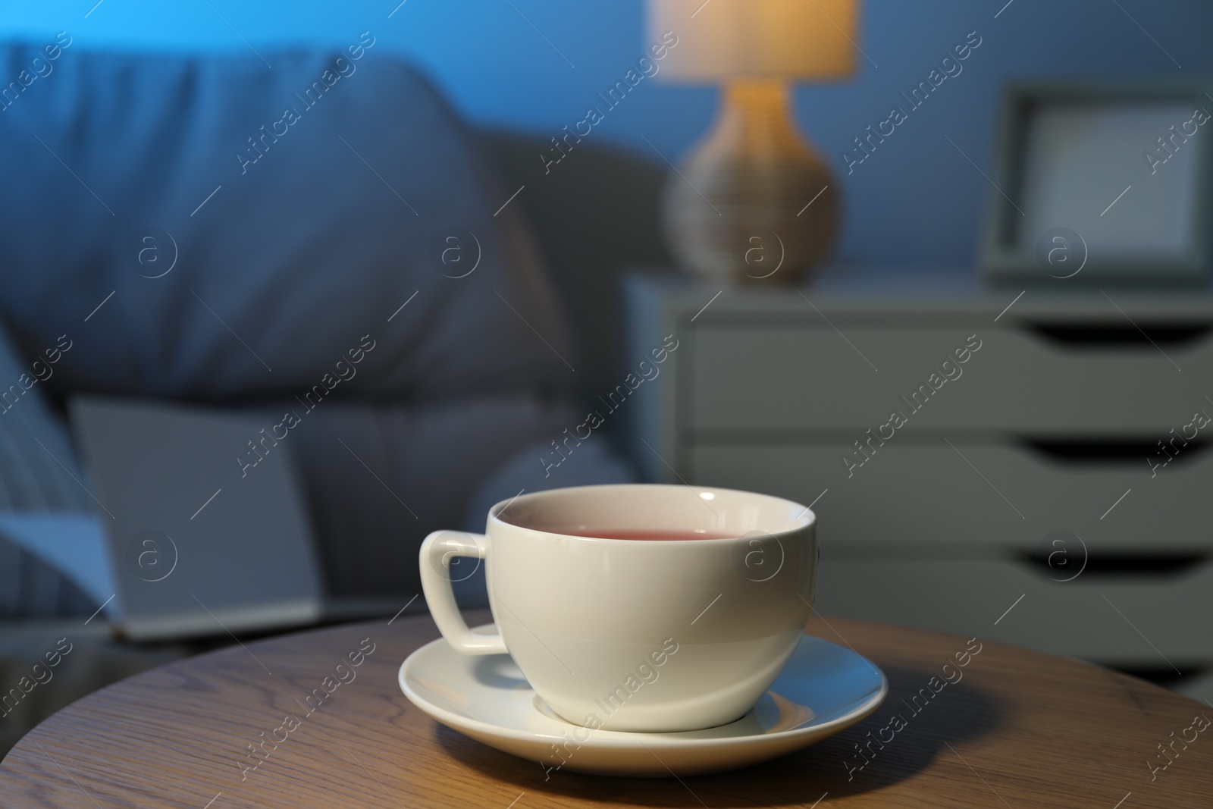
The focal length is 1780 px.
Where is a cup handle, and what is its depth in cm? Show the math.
Position in the image: (446, 594)
Opposite edges: (440, 531), (468, 654)
Apparent size = sqrt((468 - 440)**2 + (654 - 531)**2) = 126 px
Actual size ~ 4.2 cm
Depth = focal length * actual size / apparent size = 1780 * 4.2 / 126 = 59.3 cm
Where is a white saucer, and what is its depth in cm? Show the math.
Position in the image: (738, 744)
Opposite edges: (410, 700), (876, 707)
Apparent size = sqrt((876 - 410)**2 + (707 - 700)**2) = 466 px
Actual size ~ 14.8 cm
Depth = focal length * actual size / apparent size = 1780 * 14.8 / 466 = 56.5 cm
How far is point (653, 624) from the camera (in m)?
0.536
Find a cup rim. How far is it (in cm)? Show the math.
Position in the image: (699, 490)
Opposite edges: (490, 509), (816, 515)
Apparent size = sqrt((816 - 490)**2 + (515 - 509)**2) = 326 px
Actual size ~ 10.4 cm
Depth = focal length * actual size / apparent size = 1780 * 10.4 / 326 = 56.8 cm
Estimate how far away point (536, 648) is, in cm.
55.2
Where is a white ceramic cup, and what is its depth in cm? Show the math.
Position in the image: (636, 600)
Opposite edges: (424, 590), (810, 604)
Apparent size = sqrt((810 - 424)**2 + (604 - 590)**2) = 386 px
Actual size ~ 11.9 cm
Depth = focal length * actual size / apparent size = 1780 * 11.9 / 386 = 54.9 cm
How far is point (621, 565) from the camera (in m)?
0.536
